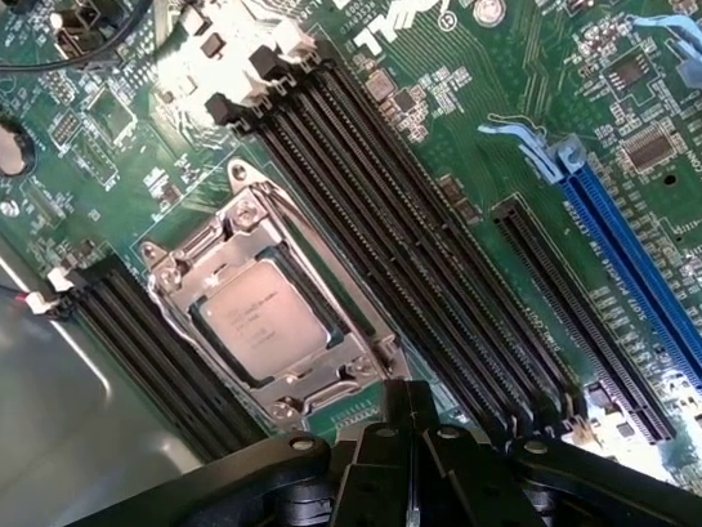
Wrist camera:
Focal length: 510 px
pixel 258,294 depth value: 7.3 inches.
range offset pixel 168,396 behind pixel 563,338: 2.6 inches.
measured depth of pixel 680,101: 5.0 inches.
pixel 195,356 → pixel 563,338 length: 5.8 inches.
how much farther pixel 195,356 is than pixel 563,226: 2.7 inches.
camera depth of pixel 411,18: 5.5 inches.
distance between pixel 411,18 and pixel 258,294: 4.1 inches.
